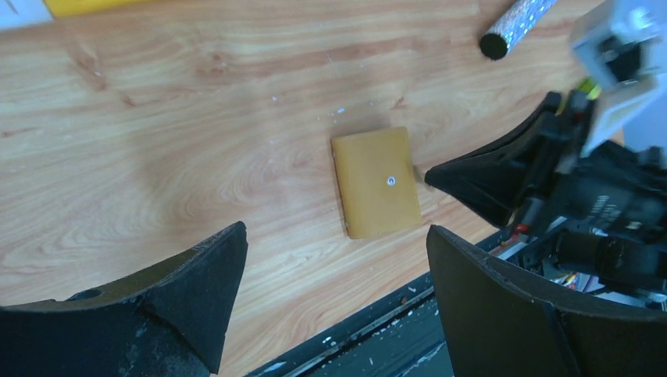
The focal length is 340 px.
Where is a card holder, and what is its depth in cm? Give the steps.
Location: (376, 182)
Endpoints: (371, 131), (389, 233)
Apparent span = √((389 − 371)² + (233 − 131)²) = 104 px
Real span ≈ 10.4 cm
Distance from the camera = focal length × real span / apparent span = 340 × 10.4 / 104 = 34.0 cm
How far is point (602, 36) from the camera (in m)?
0.175
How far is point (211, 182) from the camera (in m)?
0.291
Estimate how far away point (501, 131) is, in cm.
46.7
